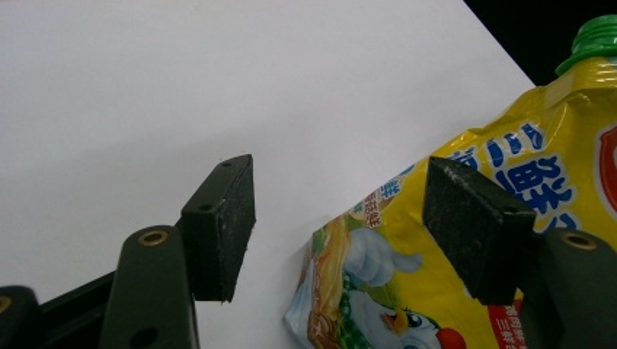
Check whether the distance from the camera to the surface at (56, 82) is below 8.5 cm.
No.
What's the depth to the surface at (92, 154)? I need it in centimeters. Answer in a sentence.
Seen from the camera, the surface at (92, 154) lies at a depth of 18.8 cm.
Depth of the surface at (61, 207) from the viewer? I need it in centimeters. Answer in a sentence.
Relative to the camera, the surface at (61, 207) sits at a depth of 17.0 cm.
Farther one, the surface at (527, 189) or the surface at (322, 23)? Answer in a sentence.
Of the surface at (527, 189) and the surface at (322, 23), the more distant from the viewpoint is the surface at (322, 23).
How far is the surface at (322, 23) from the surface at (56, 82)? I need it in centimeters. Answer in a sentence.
Measured in 3D, the distance from the surface at (322, 23) to the surface at (56, 82) is 24.9 cm.
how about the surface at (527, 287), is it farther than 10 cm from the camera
No.
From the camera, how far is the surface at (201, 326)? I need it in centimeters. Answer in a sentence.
From the viewpoint of this photo, the surface at (201, 326) is 17.3 cm away.
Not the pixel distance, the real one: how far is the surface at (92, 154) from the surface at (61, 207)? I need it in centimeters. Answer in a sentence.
Measured point to point, the surface at (92, 154) and the surface at (61, 207) are 3.5 cm apart.
